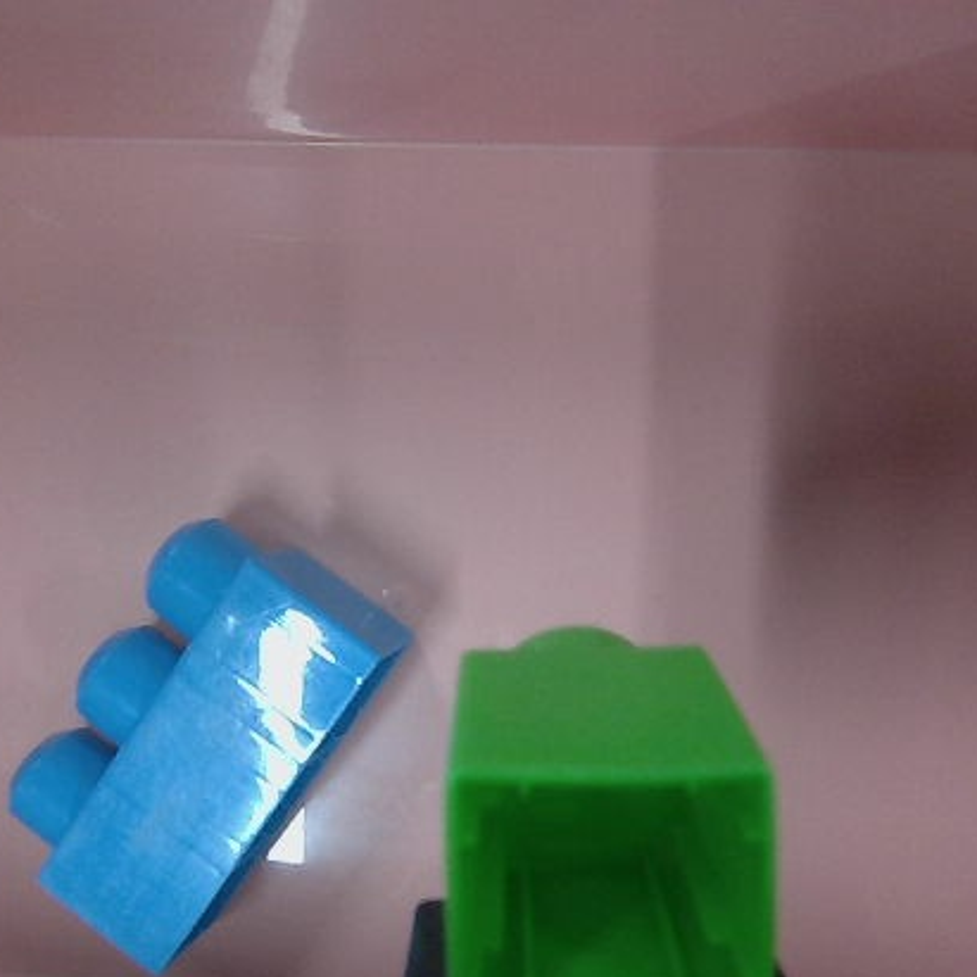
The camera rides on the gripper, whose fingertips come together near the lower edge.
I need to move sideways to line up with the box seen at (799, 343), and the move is 5.8 centimetres to the right.
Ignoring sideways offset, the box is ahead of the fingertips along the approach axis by 11.1 centimetres.
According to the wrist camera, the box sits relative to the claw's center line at 9.9 centimetres up.
